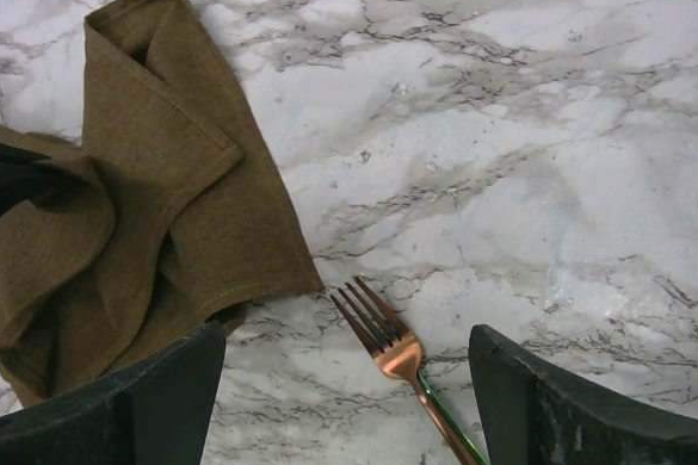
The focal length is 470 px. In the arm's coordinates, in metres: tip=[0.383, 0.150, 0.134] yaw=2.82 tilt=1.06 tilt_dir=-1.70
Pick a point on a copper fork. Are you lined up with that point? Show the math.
Copper fork: at (388, 340)
Going straight down, the gripper lands at: (420, 341)
Offset right in the picture ≈ -0.018 m
Offset up in the picture ≈ 0.001 m
Picture right, in the arm's axes = (cos(yaw), sin(yaw)) = (cos(2.82), sin(2.82)) = (-0.949, 0.316)
Picture up, in the arm's axes = (-sin(yaw), cos(yaw)) = (-0.316, -0.949)
Move = offset right · picture right + offset up · picture up = -0.018 · (-0.949, 0.316) + 0.001 · (-0.316, -0.949) = (0.017, -0.007) m
Goal = tip + move = (0.383, 0.150) + (0.017, -0.007) = (0.400, 0.143) m
Length of the move = √(0.017² + (-0.007)²) = 0.018 m
Lined up (within 0.02 m)? 0.018 < 0.02, so yes
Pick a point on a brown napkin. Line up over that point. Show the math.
Brown napkin: at (173, 227)
Going straight down, the gripper lands at: (420, 341)
Offset right in the picture ≈ -0.138 m
Offset up in the picture ≈ 0.069 m
Picture right, in the arm's axes = (cos(yaw), sin(yaw)) = (cos(2.82), sin(2.82)) = (-0.949, 0.316)
Picture up, in the arm's axes = (-sin(yaw), cos(yaw)) = (-0.316, -0.949)
Move = offset right · picture right + offset up · picture up = -0.138 · (-0.949, 0.316) + 0.069 · (-0.316, -0.949) = (0.109, -0.109) m
Goal = tip + move = (0.383, 0.150) + (0.109, -0.109) = (0.492, 0.041) m
Length of the move = √(0.109² + (-0.109)²) = 0.154 m
Lined up before moving (within 0.02 m)? 0.154 ≥ 0.02, so no
